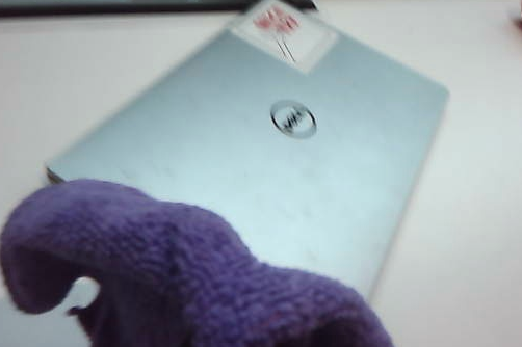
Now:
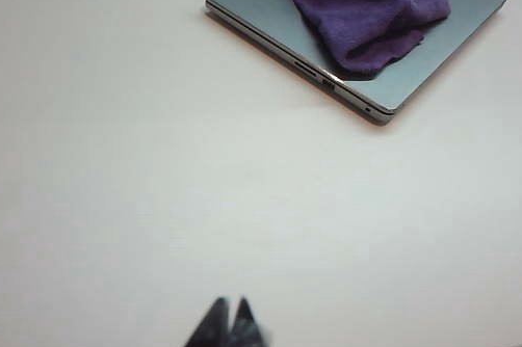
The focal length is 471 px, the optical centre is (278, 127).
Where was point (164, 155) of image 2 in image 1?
out of view
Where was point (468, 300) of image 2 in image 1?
out of view
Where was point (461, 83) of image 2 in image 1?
[416, 242]
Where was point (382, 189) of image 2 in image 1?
out of view
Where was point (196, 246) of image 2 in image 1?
out of view
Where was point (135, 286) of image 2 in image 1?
out of view
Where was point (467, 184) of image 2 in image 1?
out of view
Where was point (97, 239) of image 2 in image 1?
out of view
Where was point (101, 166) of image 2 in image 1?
out of view
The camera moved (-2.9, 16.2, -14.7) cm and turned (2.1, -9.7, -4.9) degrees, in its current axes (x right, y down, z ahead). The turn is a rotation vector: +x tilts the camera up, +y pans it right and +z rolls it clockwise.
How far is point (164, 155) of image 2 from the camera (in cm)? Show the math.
Same point in image 1: out of view, so can't triangulate
Estimated depth ≈ 35.8 cm
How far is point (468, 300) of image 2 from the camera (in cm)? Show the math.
Same point in image 1: out of view, so can't triangulate
Estimated depth ≈ 32.2 cm
